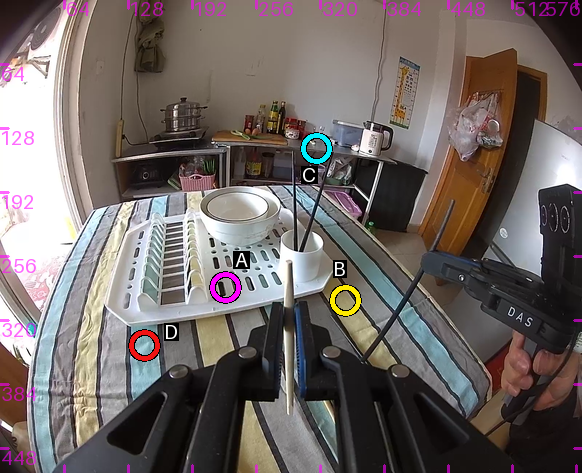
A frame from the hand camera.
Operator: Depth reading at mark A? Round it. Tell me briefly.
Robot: Somewhere near 34cm.
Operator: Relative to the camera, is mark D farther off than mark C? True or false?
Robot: false
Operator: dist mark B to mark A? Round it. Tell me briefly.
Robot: Straight line: 19cm.
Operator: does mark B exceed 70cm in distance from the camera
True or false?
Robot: false
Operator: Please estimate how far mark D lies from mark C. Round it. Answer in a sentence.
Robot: They're about 131cm apart.
